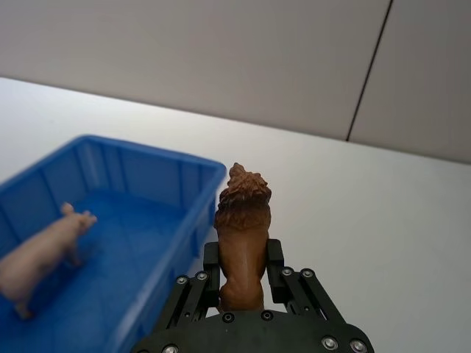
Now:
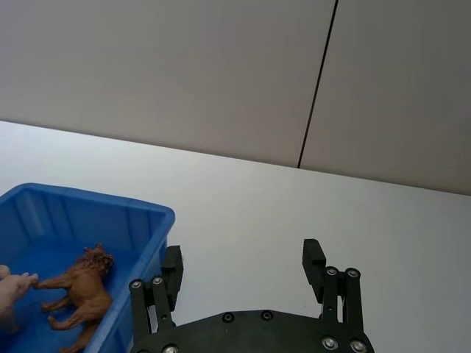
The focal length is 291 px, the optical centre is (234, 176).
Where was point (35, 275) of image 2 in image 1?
[94, 217]
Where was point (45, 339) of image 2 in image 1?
[103, 275]
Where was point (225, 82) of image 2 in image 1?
[277, 48]
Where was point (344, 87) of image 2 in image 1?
[407, 53]
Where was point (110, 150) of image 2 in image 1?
[158, 116]
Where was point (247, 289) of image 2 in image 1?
[294, 251]
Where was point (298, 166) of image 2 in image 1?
[347, 139]
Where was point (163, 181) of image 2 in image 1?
[209, 147]
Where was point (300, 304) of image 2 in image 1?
[350, 271]
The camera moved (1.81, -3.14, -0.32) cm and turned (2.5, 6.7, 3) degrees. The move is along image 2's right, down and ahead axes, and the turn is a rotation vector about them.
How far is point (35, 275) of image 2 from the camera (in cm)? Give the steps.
Same point in image 1: (94, 217)
Lens distortion: small
With the camera's turn undone = (94, 217) rotated by (-2.5, -6.7, -3) degrees = (51, 242)
Disparity in y = 242 - 275 = -33 px
Pixels from centre = 242 - 176 = 66 px
Depth = (focal length * move down - pixels from centre * move ahead) / disparity = (291 * (-3.14) - 66 * (-0.32)) / (-33) = (-913.74 - (-21.12)) / (-33) = -892.62 / (-33) = 27.0 cm
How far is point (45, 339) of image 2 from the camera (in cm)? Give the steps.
Same point in image 1: (103, 275)
Lens distortion: small
With the camera's turn undone = (103, 275) rotated by (-2.5, -6.7, -3) degrees = (63, 304)
Disparity in y = 304 - 339 = -35 px
Pixels from centre = 304 - 176 = 128 px
Depth = (focal length * move down - pixels from centre * move ahead) / disparity = (291 * (-3.14) - 128 * (-0.32)) / (-35) = (-913.74 - (-40.96)) / (-35) = -872.78 / (-35) = 24.9 cm
